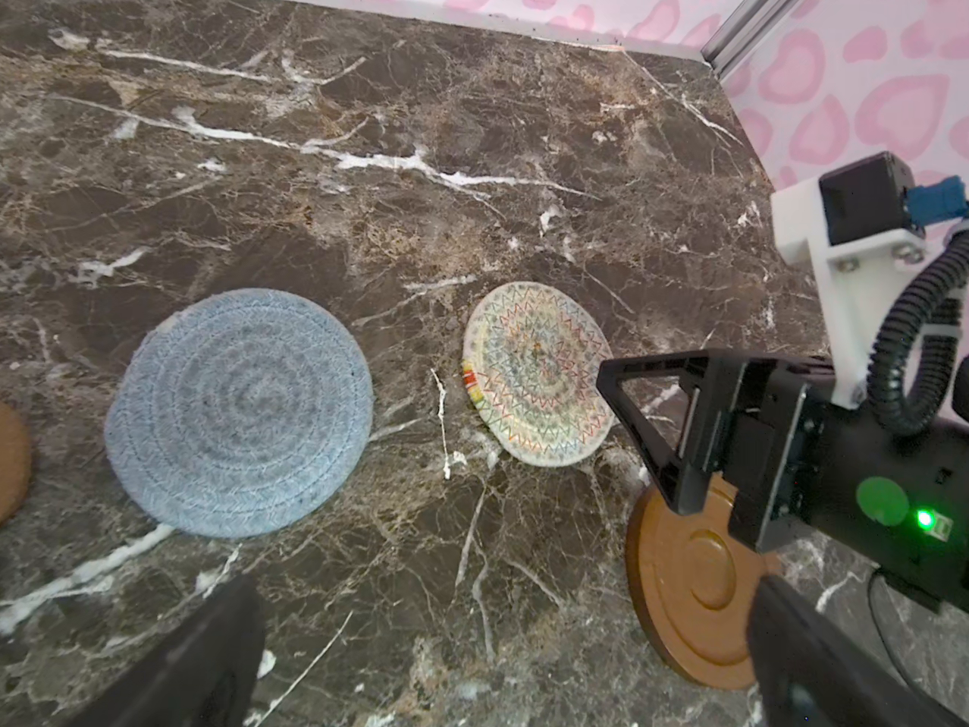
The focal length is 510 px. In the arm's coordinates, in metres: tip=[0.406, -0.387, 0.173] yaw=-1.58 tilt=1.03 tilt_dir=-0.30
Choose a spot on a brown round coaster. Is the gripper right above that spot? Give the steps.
Brown round coaster: at (694, 574)
Where the gripper would land: (336, 609)
Gap right in the picture: about 0.200 m
Gap up in the picture: about 0.015 m
Picture right, in the arm's axes = (cos(yaw), sin(yaw)) = (cos(-1.58), sin(-1.58)) = (-0.009, -1.000)
Picture up, in the arm's axes = (-sin(yaw), cos(yaw)) = (1.000, -0.009)
Move = gap right * picture right + gap up * picture up = 0.200 * (-0.009, -1.000) + 0.015 * (1.000, -0.009) = (0.013, -0.200) m
Goal = tip + move = (0.406, -0.387) + (0.013, -0.200) = (0.419, -0.587) m
Distance to move = sqrt(0.013^2 + (-0.200)^2) = 0.200 m
Lined up (within 0.02 m)? 0.200 >= 0.02, so no
